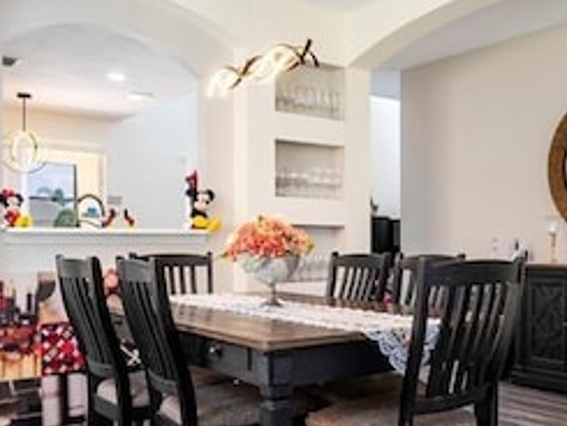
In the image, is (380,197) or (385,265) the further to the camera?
(380,197)

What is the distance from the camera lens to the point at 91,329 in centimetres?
294

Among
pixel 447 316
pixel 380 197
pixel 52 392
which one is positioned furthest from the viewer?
pixel 380 197

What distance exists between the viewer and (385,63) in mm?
5718

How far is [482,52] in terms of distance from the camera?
5.89 m

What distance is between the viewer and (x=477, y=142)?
5.89 meters

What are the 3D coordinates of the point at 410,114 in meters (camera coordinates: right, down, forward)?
(1.30, -0.98, 6.65)

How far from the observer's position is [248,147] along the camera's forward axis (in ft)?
16.2

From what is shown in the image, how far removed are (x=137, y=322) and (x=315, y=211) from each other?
9.15 feet

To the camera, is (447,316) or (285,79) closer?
(447,316)

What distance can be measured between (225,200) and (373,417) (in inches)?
124

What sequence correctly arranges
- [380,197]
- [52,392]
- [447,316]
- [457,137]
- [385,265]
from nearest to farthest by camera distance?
[447,316]
[385,265]
[52,392]
[457,137]
[380,197]

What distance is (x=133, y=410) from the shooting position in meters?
2.77

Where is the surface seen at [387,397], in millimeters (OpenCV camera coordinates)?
(383, 666, 2390)

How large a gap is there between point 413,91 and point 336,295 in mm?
3452

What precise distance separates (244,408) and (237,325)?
0.29 m

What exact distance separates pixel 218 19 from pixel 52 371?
2453 mm

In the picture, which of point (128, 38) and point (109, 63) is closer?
point (128, 38)

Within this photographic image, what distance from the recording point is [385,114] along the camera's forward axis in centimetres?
885

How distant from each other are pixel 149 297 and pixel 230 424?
1.69 ft

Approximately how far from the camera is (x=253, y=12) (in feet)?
16.1

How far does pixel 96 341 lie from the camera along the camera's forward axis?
9.71ft

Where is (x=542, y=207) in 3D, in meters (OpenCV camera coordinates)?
(2.13, -0.05, 5.25)
